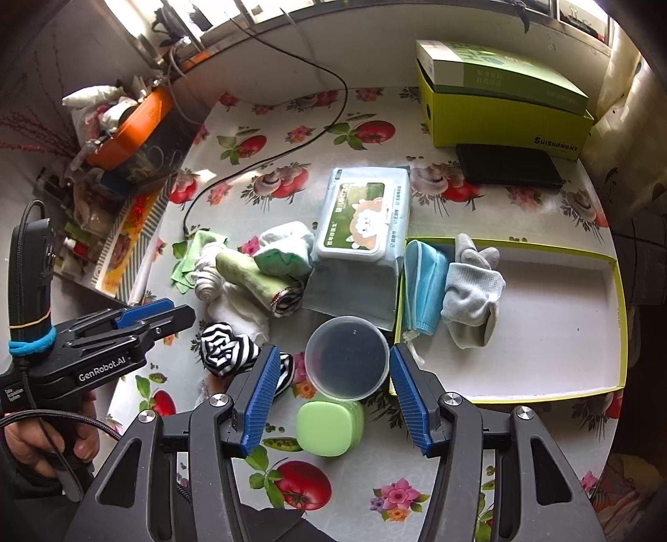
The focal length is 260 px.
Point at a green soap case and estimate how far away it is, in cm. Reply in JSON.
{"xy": [329, 425], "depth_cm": 18.4}
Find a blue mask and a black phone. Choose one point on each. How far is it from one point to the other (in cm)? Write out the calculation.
Blue mask: at (421, 287), depth: about 22.9 cm
Black phone: at (508, 171), depth: about 26.7 cm
Gap in the image plane: about 22.4 cm
Depth gap = 26.7 - 22.9 = 3.8 cm
Straight-line distance = sqrt(gap in the image plane^2 + depth gap^2) = sqrt(22.4^2 + 3.8^2) = 22.7 cm
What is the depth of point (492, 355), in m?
0.212
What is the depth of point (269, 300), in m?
0.251
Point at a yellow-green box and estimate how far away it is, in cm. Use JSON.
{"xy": [498, 103], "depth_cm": 21.8}
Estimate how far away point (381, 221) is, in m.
0.227
